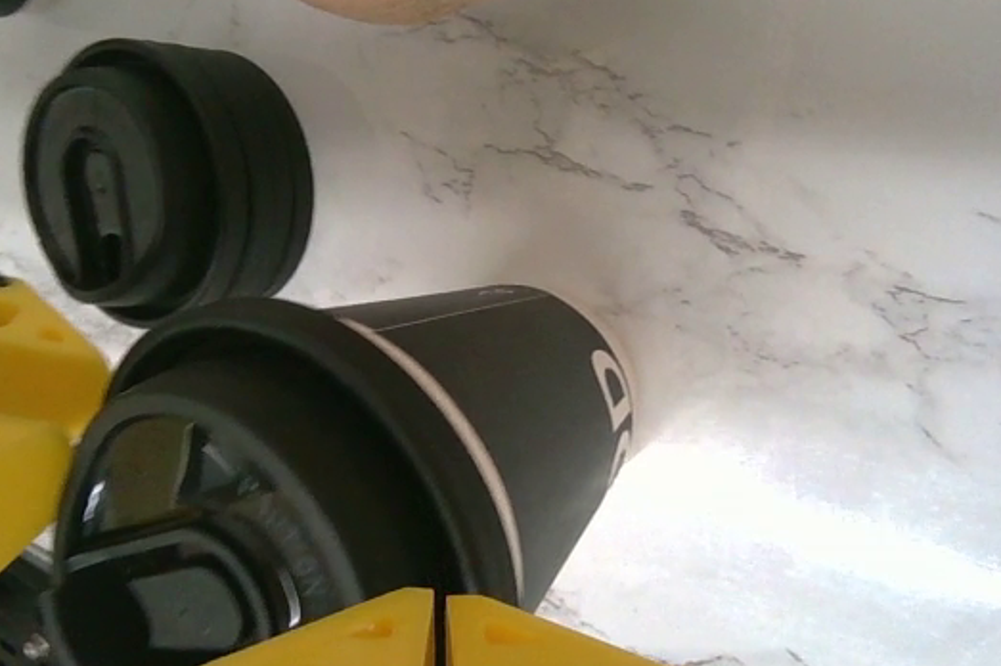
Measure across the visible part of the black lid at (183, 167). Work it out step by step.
Actual size ~ 9.2 cm
Edge pixels: (28, 207), (303, 138)
Size in pixels = sqrt((303 - 28)**2 + (207 - 138)**2) = 284 px
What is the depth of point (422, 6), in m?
0.155
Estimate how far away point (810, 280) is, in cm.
17.2
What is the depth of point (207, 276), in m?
0.222
